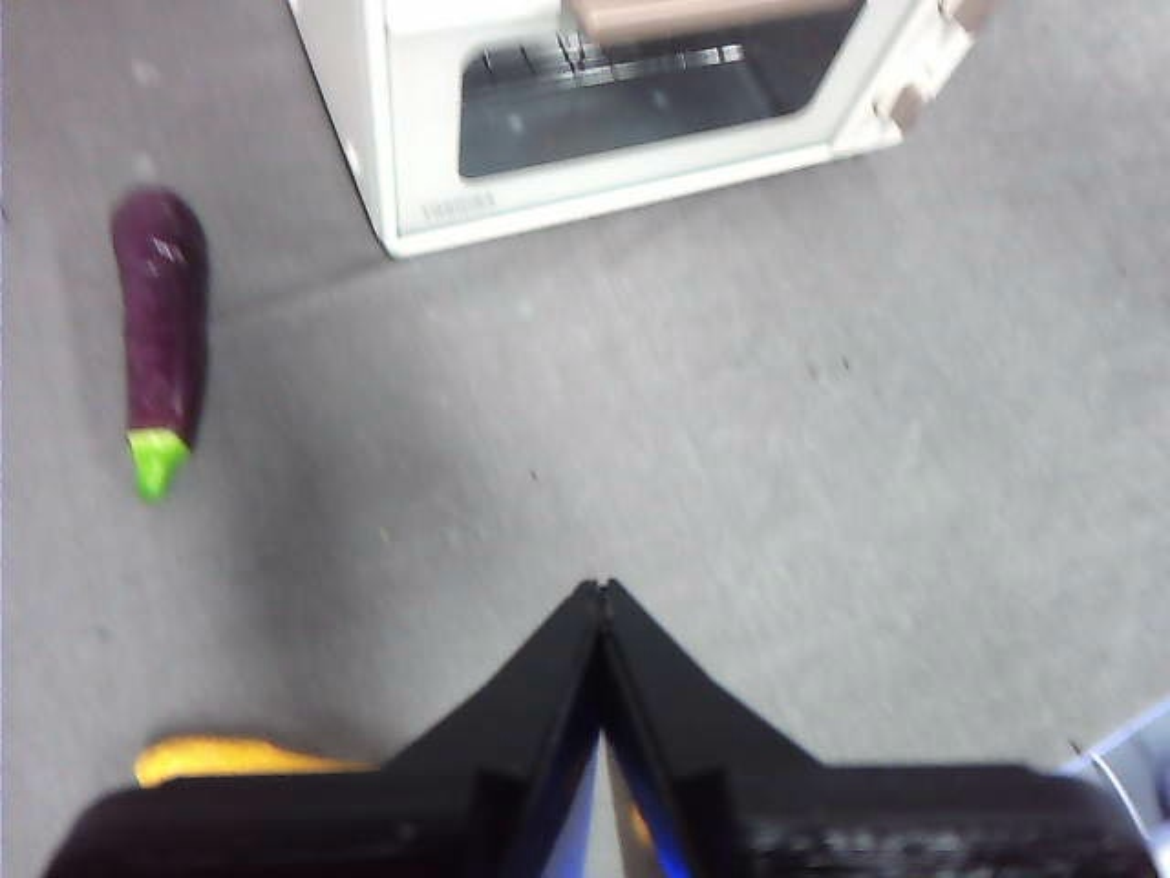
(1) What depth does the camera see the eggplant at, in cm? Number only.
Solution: 42.6
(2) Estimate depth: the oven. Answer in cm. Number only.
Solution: 47.4
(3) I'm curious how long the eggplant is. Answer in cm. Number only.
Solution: 16.0
